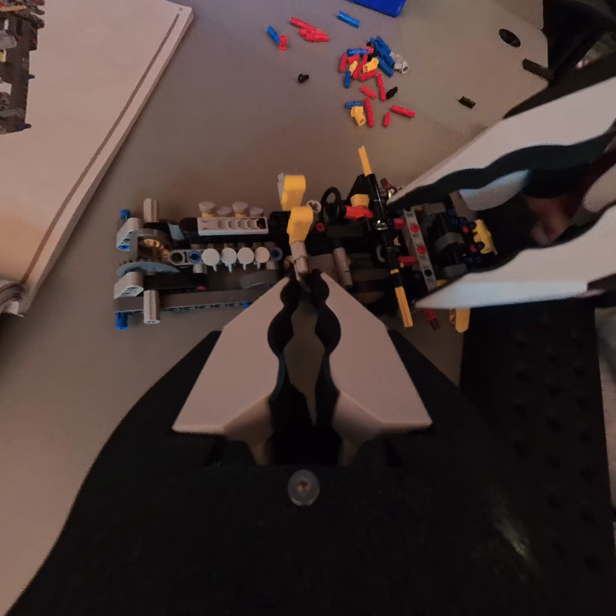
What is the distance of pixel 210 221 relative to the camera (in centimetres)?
13.1

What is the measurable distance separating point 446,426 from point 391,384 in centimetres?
1.7

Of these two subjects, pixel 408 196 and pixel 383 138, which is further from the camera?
pixel 383 138

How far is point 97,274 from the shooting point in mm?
144

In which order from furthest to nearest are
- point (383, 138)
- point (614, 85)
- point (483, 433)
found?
point (383, 138), point (614, 85), point (483, 433)

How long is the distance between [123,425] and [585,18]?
43.49 inches

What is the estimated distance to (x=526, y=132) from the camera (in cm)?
12.2

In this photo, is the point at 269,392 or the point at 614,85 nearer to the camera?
the point at 269,392

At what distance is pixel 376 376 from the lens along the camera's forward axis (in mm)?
78

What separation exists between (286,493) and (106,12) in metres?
0.337

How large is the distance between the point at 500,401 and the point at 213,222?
19.7 cm

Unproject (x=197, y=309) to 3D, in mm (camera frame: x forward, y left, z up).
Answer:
(150, 64, -1)

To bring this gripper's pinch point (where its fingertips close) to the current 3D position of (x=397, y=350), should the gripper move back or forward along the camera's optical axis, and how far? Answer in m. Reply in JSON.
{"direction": "back", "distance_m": 0.064}

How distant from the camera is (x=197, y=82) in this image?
0.202 metres

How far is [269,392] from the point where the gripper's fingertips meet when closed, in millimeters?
89

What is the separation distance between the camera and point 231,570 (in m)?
0.040

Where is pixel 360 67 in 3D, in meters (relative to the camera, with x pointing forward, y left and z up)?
(0.251, -0.051, 0.233)

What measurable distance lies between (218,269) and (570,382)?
0.242 metres

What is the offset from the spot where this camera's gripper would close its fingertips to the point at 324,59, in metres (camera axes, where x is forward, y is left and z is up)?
(0.096, -0.016, 0.224)

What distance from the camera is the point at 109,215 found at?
156 millimetres

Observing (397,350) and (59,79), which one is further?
(59,79)

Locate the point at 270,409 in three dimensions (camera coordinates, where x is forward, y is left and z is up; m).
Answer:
(0.070, 0.010, -0.027)

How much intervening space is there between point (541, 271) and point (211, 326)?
0.163m

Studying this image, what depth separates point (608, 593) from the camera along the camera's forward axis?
0.137 m

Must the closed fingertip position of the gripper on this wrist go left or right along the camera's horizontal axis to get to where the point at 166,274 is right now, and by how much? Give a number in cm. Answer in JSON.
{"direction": "left", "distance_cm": 7.4}

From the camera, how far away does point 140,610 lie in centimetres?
3.7

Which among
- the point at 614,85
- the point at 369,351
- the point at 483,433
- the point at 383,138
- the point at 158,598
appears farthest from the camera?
the point at 383,138
